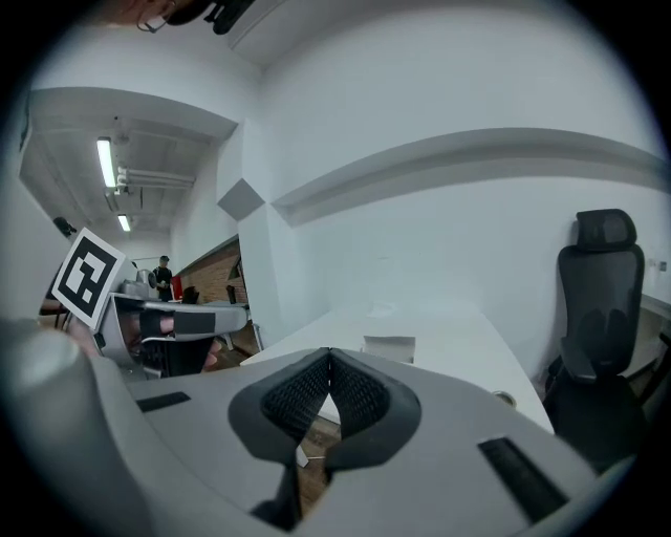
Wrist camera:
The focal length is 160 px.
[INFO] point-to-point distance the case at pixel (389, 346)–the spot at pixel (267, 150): 127.1 cm.
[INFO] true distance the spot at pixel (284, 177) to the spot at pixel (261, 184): 16.3 cm.
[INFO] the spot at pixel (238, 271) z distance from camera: 123.4 cm.
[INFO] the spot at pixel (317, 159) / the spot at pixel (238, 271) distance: 107.1 cm.
